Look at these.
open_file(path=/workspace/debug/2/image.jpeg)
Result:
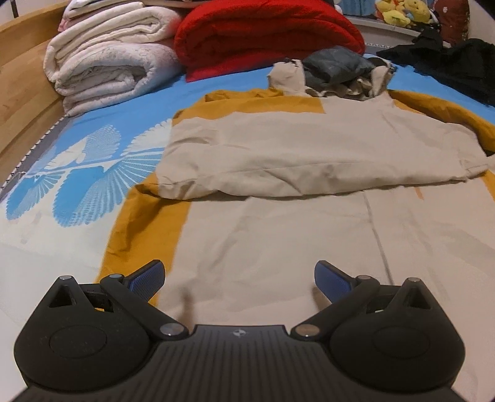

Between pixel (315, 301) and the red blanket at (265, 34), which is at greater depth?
the red blanket at (265, 34)

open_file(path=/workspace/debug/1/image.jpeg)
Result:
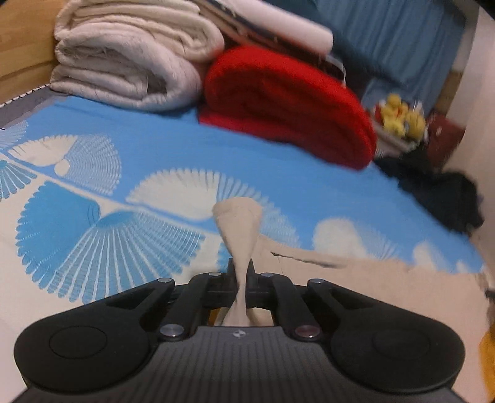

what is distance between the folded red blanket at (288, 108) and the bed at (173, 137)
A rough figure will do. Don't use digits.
twenty-nine centimetres

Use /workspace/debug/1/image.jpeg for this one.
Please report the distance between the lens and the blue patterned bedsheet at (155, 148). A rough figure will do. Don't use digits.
forty-two centimetres

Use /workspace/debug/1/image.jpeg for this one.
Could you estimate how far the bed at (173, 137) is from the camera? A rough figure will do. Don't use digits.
forty-seven centimetres

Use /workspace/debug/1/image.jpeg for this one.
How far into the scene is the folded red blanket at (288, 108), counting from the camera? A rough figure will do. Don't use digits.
fifty-four centimetres

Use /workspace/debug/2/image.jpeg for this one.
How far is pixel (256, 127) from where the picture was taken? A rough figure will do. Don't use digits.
thirty centimetres

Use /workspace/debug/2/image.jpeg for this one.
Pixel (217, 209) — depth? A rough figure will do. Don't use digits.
twenty-five centimetres

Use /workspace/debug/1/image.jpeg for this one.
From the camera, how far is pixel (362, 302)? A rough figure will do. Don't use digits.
seven centimetres

